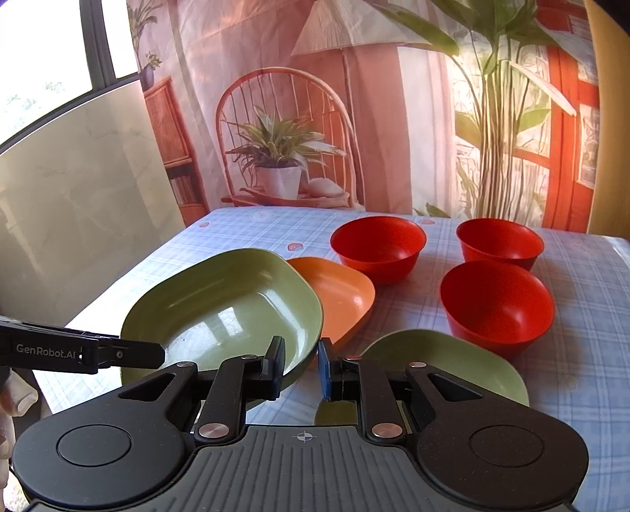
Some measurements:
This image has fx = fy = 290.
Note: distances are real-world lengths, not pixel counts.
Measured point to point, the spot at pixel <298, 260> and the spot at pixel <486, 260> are 0.22 m apart.
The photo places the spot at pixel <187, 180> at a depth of 0.92 m.
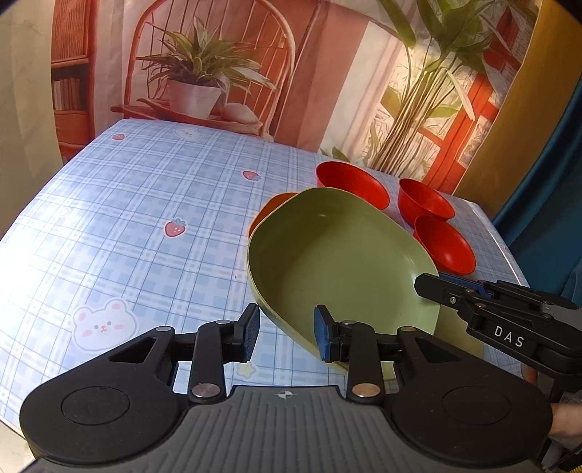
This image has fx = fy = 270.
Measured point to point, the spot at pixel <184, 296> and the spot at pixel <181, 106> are 0.51 m apart.
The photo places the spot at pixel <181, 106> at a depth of 0.55 m.
